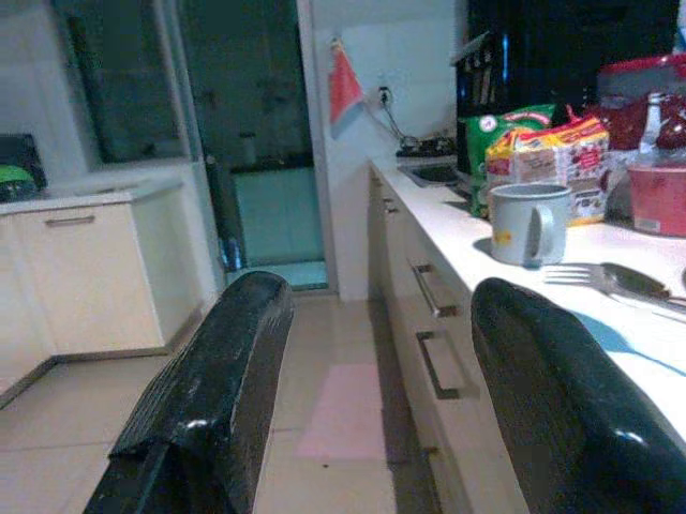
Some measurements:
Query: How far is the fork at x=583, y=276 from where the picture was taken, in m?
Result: about 0.426 m
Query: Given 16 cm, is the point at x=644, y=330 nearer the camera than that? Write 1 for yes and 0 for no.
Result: 0
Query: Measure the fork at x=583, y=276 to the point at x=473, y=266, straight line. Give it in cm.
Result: about 11.4 cm
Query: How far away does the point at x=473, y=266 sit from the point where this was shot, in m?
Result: about 0.498 m
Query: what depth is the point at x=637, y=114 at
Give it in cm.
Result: about 58.2 cm
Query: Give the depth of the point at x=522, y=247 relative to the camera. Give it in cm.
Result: about 46.5 cm
